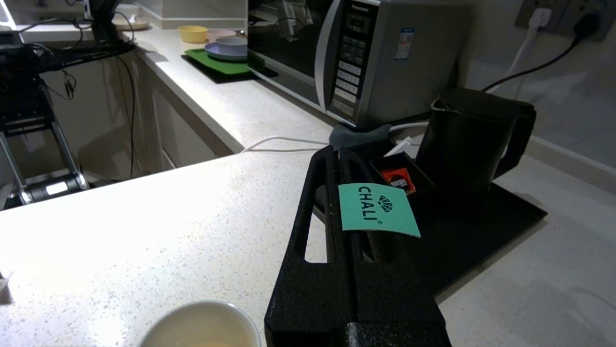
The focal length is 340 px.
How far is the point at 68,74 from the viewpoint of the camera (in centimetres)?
130.4

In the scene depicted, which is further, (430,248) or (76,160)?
(76,160)

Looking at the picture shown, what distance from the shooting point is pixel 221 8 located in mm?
1470

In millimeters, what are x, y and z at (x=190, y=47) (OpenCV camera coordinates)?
(-430, -460, 1224)

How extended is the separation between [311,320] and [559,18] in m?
0.871

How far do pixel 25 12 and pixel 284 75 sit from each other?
1425mm

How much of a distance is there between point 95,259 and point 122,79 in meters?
1.247

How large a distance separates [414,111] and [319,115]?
233 mm

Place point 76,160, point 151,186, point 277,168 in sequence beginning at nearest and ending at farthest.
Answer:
point 151,186, point 277,168, point 76,160

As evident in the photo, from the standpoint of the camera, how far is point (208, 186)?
1.826 feet

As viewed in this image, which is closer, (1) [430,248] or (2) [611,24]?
(1) [430,248]

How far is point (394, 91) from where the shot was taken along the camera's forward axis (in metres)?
0.734

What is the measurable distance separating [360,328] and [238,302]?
1.171 ft

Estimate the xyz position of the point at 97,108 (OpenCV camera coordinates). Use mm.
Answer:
(-914, -280, 1451)

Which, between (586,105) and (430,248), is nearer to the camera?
(430,248)

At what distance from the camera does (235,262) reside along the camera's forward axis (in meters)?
0.434

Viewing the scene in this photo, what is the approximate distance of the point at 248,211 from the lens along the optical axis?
51.7 cm

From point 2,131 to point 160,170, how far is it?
53.7 cm

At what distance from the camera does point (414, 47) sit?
0.707m

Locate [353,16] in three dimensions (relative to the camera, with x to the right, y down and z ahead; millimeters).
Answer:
(86, -300, 647)

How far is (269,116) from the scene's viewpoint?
811 mm

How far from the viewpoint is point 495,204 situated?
1.927 feet

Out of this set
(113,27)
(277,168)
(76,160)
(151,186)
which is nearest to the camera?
(151,186)
